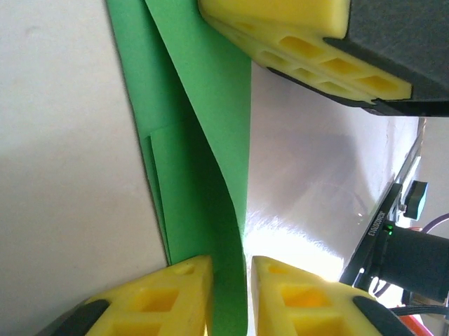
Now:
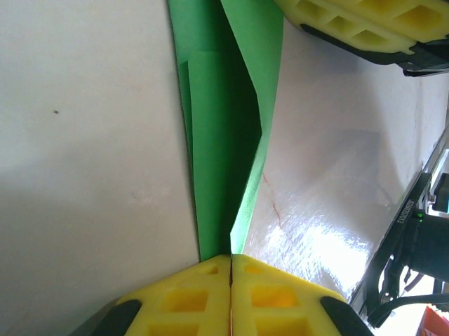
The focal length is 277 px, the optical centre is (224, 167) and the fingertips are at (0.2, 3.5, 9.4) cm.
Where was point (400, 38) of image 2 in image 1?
[362, 92]
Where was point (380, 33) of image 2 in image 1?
[343, 86]
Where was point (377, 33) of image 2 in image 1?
[340, 86]
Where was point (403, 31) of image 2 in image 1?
[363, 89]
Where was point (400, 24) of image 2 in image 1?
[360, 84]
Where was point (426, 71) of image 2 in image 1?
[390, 113]
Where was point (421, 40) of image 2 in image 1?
[381, 97]
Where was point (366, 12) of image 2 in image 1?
[328, 70]
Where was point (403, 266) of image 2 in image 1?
[372, 276]
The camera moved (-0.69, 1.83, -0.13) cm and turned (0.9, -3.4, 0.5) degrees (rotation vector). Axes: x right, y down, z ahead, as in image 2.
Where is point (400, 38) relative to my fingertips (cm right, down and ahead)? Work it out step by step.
Match in image 1: (362, 92)
Lens distortion: small
Without the rotation = (362, 92) rotated by (-0.9, 3.4, -0.5) degrees = (382, 93)
Parallax in y = 93 - 38 = 55 px
Pixels from centre = 93 - 167 = -74 px
Depth = (focal length · move down - pixels from centre · move ahead) / parallax = (277 · 1.83 - (-74) · (-0.13)) / 55 = (506.91 - 9.62) / 55 = 497.29 / 55 = 9.0 cm
Right of the camera = (x - centre x) · depth / focal length = (400 - 224) · 9.0 / 277 = 5.7 cm
Down from the camera = (y - centre y) · depth / focal length = (38 - 167) · 9.0 / 277 = -4.2 cm
Offset = (right, down, depth) - fingertips = (5.7, -4.2, 9.0) - (0.2, 3.5, 9.4) = (5.5, -7.7, -0.4) cm
Is that point where the fingertips would close? no
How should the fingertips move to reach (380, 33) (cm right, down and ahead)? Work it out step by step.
Match in image 1: (343, 86)
Lens distortion: small
Without the rotation = (343, 86) rotated by (-0.9, 3.4, -0.5) degrees = (362, 87)
Parallax in y = 87 - 33 = 54 px
Pixels from centre = 87 - 167 = -80 px
Depth = (focal length · move down - pixels from centre · move ahead) / parallax = (277 · 1.83 - (-80) · (-0.13)) / 54 = (506.91 - 10.4) / 54 = 496.51 / 54 = 9.2 cm
Right of the camera = (x - centre x) · depth / focal length = (380 - 224) · 9.2 / 277 = 5.2 cm
Down from the camera = (y - centre y) · depth / focal length = (33 - 167) · 9.2 / 277 = -4.5 cm
Offset = (right, down, depth) - fingertips = (5.2, -4.5, 9.2) - (0.2, 3.5, 9.4) = (5.0, -8.0, -0.2) cm
Is that point where the fingertips would close? no
